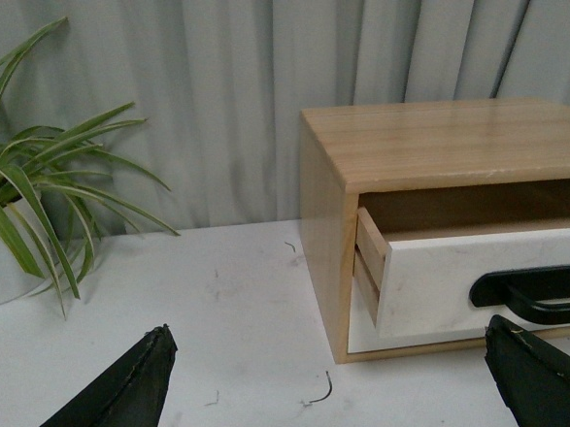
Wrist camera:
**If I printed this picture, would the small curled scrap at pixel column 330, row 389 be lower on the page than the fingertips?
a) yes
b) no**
a

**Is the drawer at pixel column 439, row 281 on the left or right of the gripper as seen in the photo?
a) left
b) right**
b

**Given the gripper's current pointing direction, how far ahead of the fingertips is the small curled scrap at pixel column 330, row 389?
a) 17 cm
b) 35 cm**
a

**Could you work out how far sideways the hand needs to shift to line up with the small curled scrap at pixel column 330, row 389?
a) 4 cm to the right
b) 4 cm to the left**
a

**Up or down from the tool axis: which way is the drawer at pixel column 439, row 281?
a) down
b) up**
a

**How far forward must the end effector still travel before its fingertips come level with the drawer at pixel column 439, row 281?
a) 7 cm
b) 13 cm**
b

